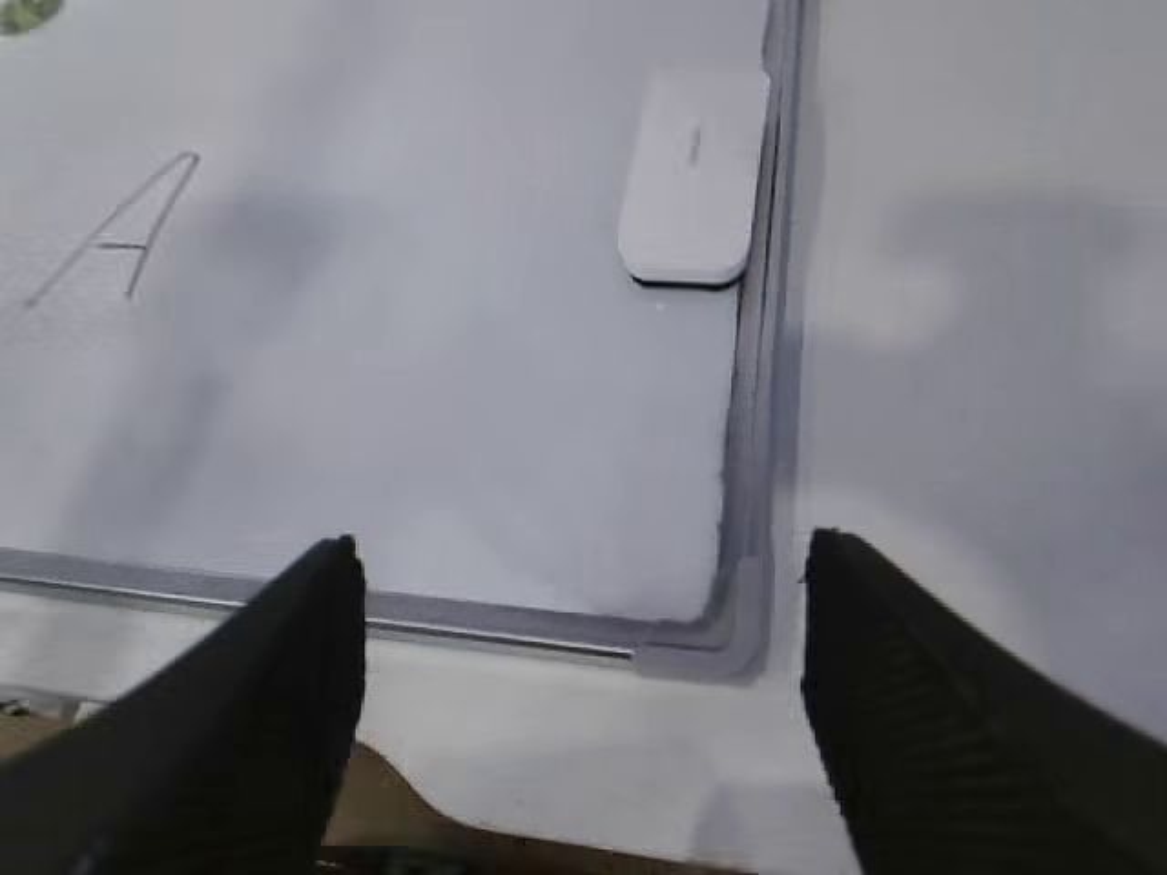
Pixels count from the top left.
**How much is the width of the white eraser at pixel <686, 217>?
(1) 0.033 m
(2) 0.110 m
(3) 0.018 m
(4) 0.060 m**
(4)

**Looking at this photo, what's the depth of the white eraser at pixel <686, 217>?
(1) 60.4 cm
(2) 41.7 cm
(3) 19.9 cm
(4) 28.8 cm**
(2)

